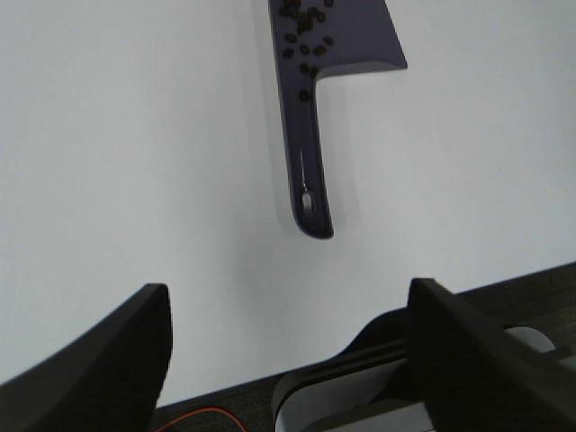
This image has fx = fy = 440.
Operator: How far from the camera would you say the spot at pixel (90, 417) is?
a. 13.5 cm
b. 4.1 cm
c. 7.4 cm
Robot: c
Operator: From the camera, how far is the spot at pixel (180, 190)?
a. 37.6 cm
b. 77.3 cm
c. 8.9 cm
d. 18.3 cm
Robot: a
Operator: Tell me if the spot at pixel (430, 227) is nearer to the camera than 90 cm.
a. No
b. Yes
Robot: b
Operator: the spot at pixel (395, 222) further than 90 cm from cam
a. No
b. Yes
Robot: a
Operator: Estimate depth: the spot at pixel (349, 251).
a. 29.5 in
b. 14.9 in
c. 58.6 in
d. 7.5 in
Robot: b
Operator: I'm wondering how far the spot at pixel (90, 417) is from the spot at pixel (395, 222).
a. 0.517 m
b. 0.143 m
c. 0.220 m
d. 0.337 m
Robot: d
